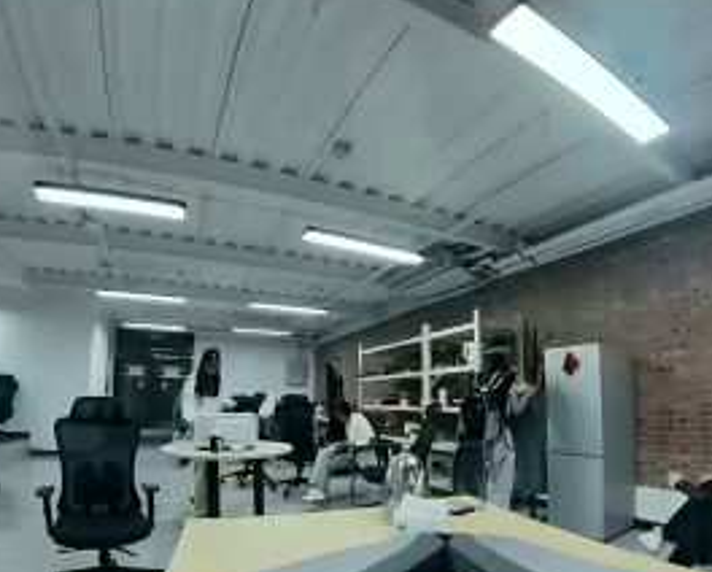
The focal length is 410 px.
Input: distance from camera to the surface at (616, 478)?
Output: The depth is 7.6ft.
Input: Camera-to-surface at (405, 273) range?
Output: That's 16.2ft.
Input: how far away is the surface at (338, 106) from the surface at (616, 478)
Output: Around 10.4ft, point to point.
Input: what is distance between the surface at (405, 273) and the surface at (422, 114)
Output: It's about 8.7ft.
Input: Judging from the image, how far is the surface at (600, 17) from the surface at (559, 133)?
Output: Around 3.1ft, point to point.
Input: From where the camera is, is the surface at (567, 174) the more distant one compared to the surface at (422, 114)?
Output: Yes
